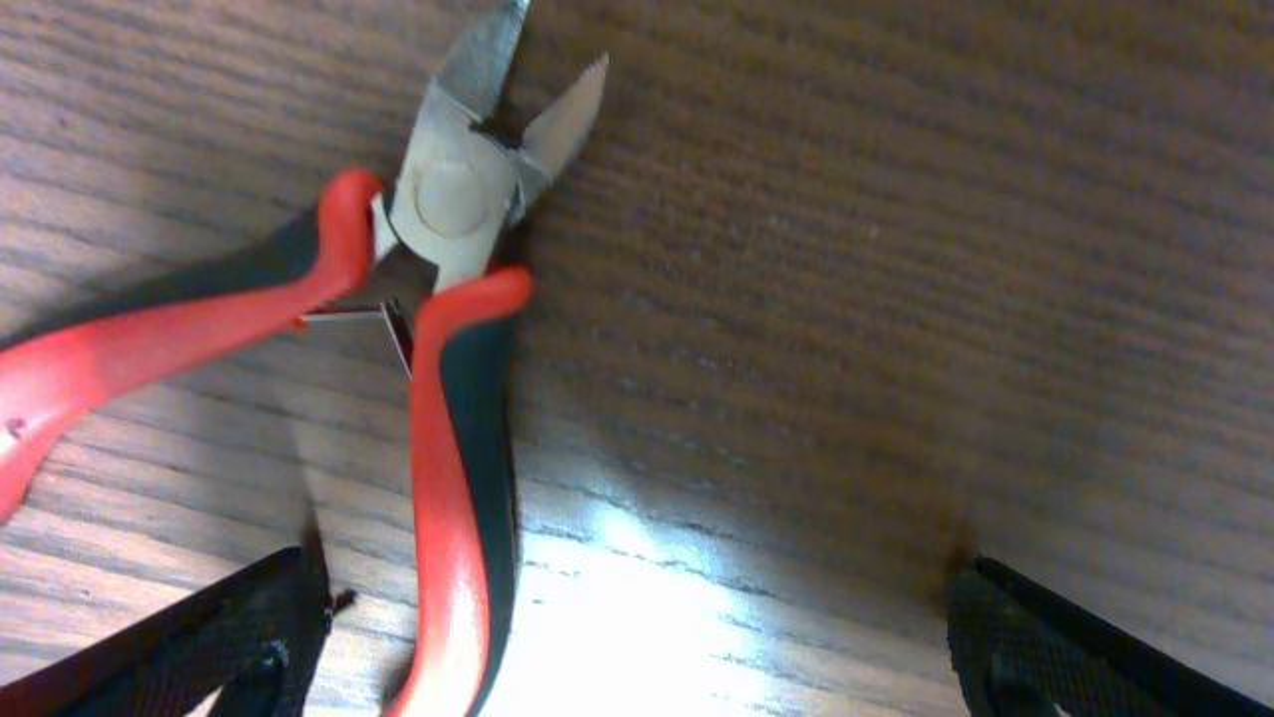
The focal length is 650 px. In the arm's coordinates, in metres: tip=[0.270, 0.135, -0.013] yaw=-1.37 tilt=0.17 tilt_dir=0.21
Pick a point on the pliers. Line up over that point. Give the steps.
Pliers: pixel (104, 349)
Where the gripper would land: (635, 584)
Error right in the picture: about -0.066 m
Error up in the picture: about 0.037 m
Picture right, in the arm's axes = (cos(yaw), sin(yaw)) = (cos(-1.37), sin(-1.37)) = (0.199, -0.980)
Picture up, in the arm's axes = (-sin(yaw), cos(yaw)) = (0.980, 0.199)
Move = error right * picture right + error up * picture up = -0.066 * (0.199, -0.980) + 0.037 * (0.980, 0.199) = (0.023, 0.072) m
Target = tip + move = (0.270, 0.135) + (0.023, 0.072) = (0.293, 0.207) m
Distance to move = sqrt(0.023^2 + 0.072^2) = 0.076 m
Lined up to begin with (within 0.02 m)? 0.076 >= 0.02, so no
